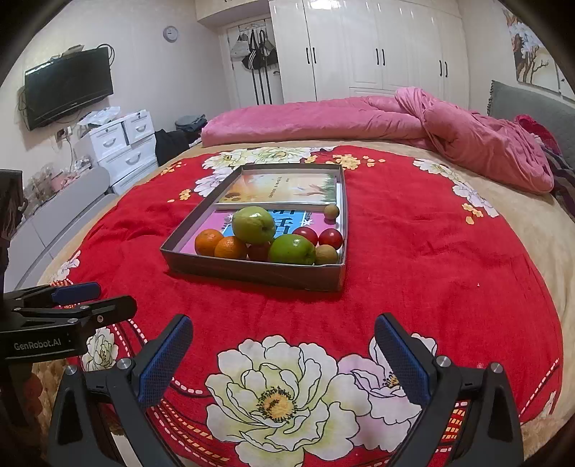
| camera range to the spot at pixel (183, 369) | 16.9 cm |
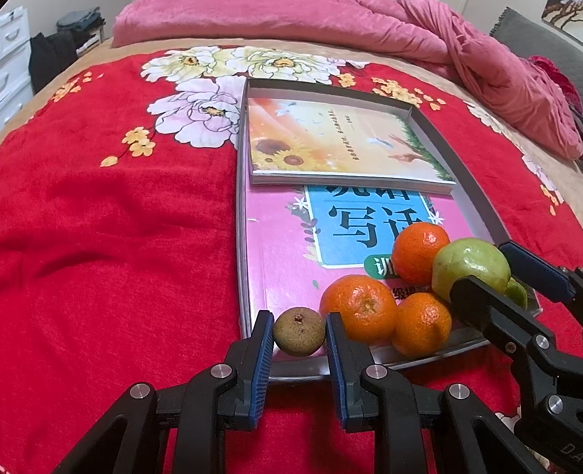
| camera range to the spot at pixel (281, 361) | 13.1 cm |
